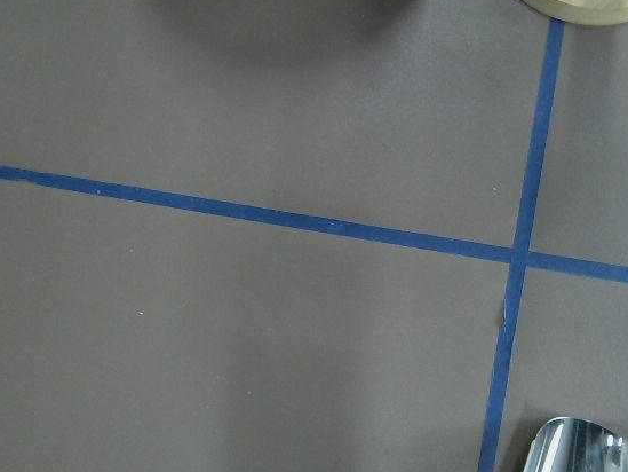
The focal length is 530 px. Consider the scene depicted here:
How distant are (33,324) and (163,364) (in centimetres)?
9.8

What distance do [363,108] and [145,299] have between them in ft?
0.66

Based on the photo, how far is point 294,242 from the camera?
1.183ft

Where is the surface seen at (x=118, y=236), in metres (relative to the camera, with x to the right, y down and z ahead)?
(-0.137, 0.000, 0.374)

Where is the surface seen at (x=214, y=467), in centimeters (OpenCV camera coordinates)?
(-6.7, 15.6, 35.6)

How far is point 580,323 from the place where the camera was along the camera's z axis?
33.7 cm

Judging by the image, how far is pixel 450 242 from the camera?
13.74 inches

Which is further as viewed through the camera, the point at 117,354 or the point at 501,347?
the point at 117,354

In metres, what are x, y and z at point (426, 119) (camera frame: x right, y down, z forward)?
(0.076, -0.079, 0.357)

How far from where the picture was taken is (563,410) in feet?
1.10

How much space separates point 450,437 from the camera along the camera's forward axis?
34.1cm

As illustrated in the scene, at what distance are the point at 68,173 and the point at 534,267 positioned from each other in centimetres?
32.9

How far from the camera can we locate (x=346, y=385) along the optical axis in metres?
0.35

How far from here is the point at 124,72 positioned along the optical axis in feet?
1.26

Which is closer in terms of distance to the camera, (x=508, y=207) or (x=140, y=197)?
(x=508, y=207)

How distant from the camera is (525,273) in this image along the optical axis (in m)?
0.34

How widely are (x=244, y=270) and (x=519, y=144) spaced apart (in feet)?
0.67

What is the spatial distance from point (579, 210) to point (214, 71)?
0.27 meters

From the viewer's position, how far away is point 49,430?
0.37 meters

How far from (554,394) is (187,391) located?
0.24m

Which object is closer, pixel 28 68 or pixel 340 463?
pixel 340 463
